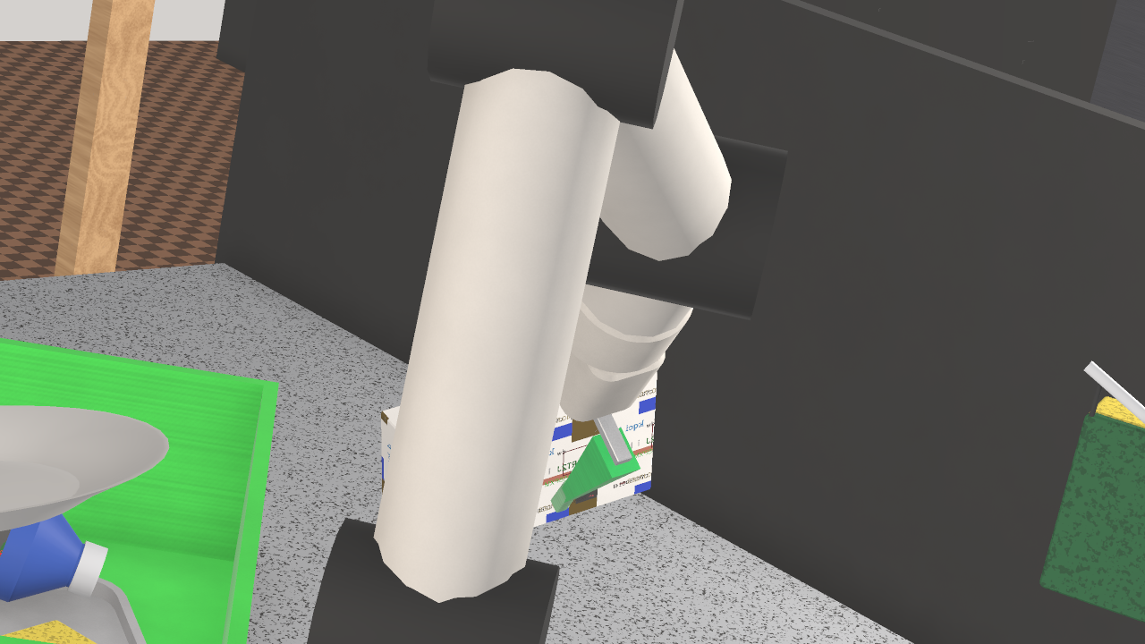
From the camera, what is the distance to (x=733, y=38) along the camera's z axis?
1.711 m

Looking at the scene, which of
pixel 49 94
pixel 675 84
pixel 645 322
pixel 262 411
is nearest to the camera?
pixel 675 84

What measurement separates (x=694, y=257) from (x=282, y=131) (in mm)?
875

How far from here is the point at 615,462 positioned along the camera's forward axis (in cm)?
140.4

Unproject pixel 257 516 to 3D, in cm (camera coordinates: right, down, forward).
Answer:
(-16.6, 10.2, 132.6)

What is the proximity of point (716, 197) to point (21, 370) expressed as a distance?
1.633ft

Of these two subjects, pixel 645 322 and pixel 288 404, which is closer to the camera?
pixel 645 322

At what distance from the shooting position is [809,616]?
5.423ft

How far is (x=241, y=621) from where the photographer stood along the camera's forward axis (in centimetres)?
120.4

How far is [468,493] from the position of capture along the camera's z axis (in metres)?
1.049

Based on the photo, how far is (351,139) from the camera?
199.7 centimetres

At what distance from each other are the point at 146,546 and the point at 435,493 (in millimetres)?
537

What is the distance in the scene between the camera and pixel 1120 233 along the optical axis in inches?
59.47

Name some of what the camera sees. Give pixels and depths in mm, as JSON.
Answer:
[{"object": "bottle", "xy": [47, 560], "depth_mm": 1403}]

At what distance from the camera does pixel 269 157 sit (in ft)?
6.793

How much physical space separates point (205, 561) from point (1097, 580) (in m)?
0.580

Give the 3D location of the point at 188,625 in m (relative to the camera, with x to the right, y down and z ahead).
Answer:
(-0.222, 0.175, 1.454)

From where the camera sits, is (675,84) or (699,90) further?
(699,90)
